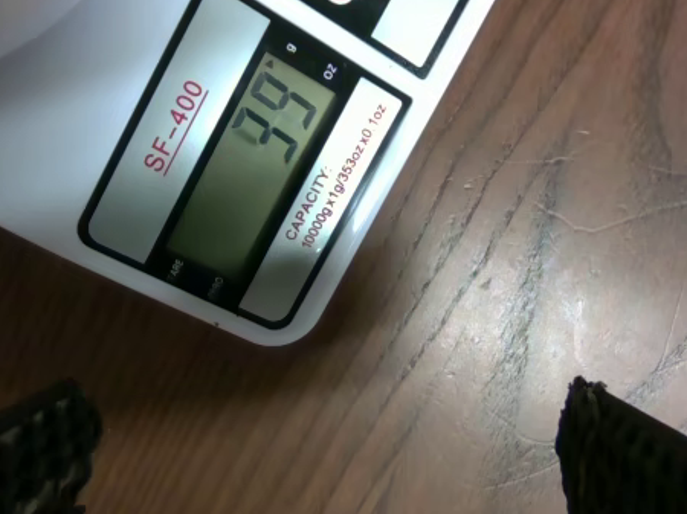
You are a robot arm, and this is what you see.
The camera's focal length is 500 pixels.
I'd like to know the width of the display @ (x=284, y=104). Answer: About 0.8in
